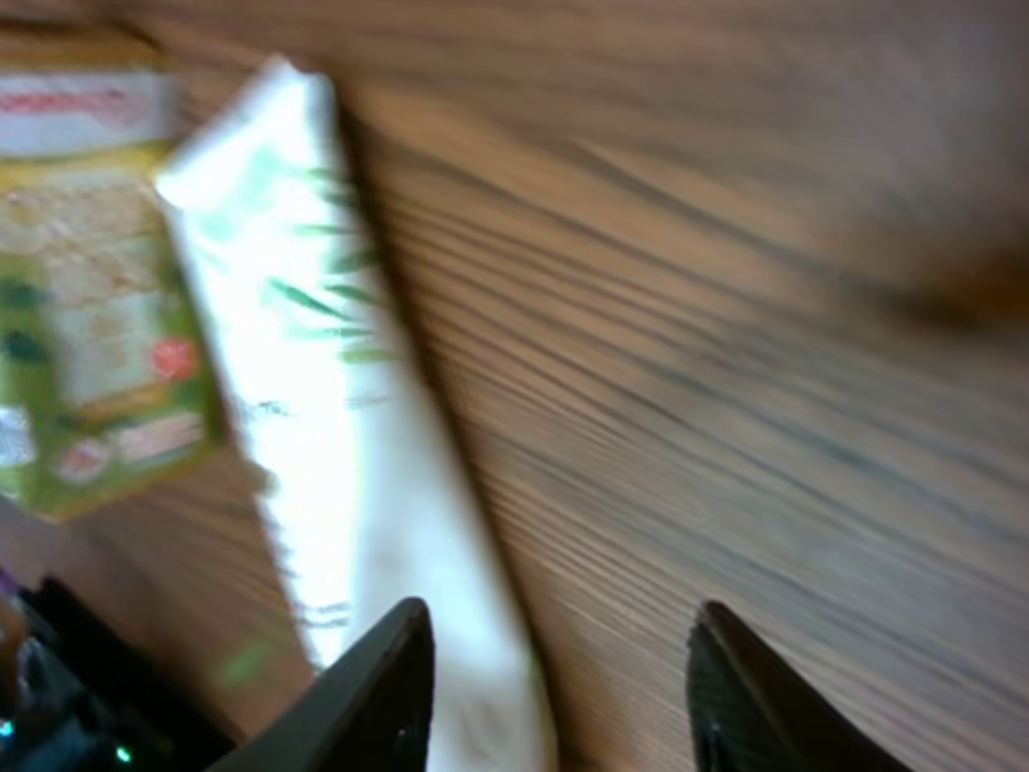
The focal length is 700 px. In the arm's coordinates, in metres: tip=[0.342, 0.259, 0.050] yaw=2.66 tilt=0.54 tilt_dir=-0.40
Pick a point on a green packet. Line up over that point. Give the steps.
Green packet: at (28, 119)
Going straight down, the gripper lands at: (708, 444)
Error right in the picture: about -0.158 m
Error up in the picture: about 0.055 m
Picture right, in the arm's axes = (cos(yaw), sin(yaw)) = (cos(2.66), sin(2.66)) = (-0.886, 0.463)
Picture up, in the arm's axes = (-sin(yaw), cos(yaw)) = (-0.463, -0.886)
Move = error right * picture right + error up * picture up = -0.158 * (-0.886, 0.463) + 0.055 * (-0.463, -0.886) = (0.115, -0.122) m
Goal = tip + move = (0.342, 0.259) + (0.115, -0.122) = (0.457, 0.137) m
Length of the move = sqrt(0.115^2 + (-0.122)^2) = 0.168 m
Lined up before moving (within 0.02 m)? 0.168 >= 0.02, so no
